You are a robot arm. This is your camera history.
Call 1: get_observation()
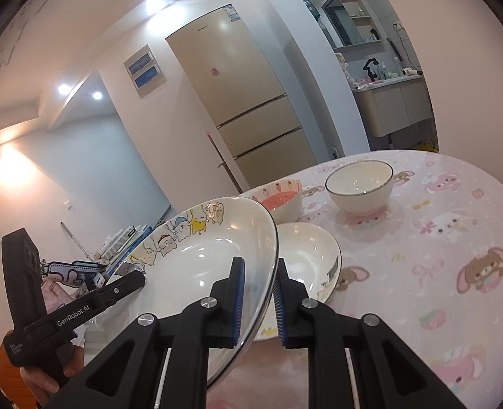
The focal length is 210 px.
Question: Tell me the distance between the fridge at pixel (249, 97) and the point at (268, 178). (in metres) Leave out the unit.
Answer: 0.582

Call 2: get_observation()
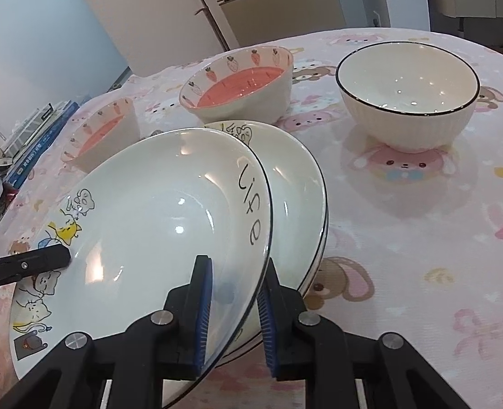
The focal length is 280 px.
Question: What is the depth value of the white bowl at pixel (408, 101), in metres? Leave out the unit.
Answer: 0.216

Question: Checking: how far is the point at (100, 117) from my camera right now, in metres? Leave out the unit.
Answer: 0.361

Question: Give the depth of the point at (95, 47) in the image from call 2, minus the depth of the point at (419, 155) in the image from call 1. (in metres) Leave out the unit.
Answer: 2.430

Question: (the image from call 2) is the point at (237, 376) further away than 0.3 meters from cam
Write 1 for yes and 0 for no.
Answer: 0

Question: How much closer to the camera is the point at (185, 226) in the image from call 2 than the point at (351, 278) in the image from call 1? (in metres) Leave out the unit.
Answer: 0.054

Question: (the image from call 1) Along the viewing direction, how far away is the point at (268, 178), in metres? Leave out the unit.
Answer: 1.454

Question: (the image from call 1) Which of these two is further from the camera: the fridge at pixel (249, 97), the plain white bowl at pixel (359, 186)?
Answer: fridge

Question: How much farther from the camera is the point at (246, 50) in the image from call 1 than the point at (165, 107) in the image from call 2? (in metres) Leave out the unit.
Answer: 0.658

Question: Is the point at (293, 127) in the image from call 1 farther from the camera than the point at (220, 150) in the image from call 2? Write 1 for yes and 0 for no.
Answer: 1

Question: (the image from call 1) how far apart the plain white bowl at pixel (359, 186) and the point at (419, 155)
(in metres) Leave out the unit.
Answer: 0.217

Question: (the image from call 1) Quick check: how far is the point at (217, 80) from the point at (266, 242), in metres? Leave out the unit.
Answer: 1.348

